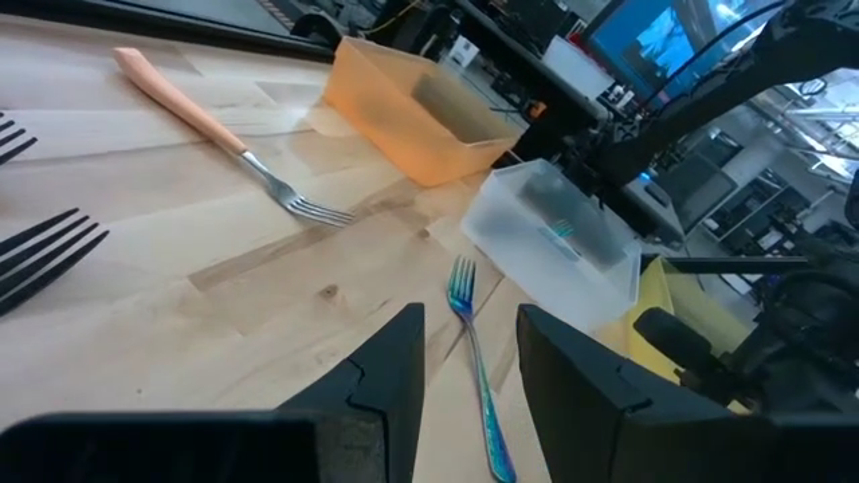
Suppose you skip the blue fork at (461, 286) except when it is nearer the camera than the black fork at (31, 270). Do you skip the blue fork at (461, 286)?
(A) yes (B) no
A
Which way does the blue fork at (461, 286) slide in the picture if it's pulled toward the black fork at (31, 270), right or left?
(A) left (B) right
A
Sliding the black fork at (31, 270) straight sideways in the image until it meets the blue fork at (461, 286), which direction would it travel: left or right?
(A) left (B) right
B
